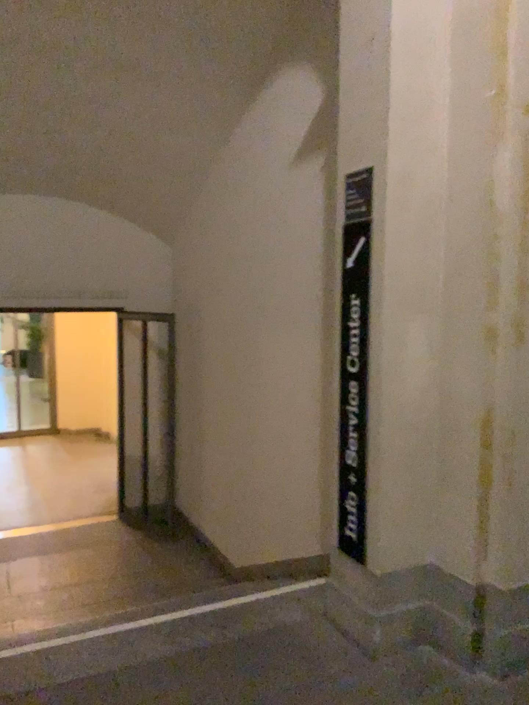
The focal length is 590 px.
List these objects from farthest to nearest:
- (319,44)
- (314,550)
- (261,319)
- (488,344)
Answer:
(261,319) > (314,550) > (319,44) > (488,344)

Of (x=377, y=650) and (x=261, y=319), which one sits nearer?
(x=377, y=650)

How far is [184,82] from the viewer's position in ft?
14.3

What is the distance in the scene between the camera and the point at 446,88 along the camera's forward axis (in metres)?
2.45

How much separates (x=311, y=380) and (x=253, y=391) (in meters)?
0.89

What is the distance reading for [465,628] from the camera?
2.47 m

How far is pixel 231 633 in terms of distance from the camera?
8.86ft

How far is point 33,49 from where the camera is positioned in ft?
13.4

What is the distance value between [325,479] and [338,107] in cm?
205

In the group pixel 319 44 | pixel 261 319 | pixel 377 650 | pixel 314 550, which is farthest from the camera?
pixel 261 319

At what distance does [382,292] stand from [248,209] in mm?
2263

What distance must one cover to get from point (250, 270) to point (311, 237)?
909mm

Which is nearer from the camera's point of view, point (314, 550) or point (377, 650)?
point (377, 650)

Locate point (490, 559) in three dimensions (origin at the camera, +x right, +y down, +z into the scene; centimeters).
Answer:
(92, 85, 243)

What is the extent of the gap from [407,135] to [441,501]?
1.54m

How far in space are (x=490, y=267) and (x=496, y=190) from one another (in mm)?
296

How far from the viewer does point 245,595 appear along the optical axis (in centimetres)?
301

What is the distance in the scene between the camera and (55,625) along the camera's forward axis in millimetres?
3637

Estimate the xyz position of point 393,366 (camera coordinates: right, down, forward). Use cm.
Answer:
(54, 7, 249)

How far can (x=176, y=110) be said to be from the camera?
15.2ft

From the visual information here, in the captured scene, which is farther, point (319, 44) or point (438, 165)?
point (319, 44)

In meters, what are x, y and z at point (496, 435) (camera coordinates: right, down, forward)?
(0.92, 0.34, 2.38)

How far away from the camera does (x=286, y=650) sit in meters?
2.58
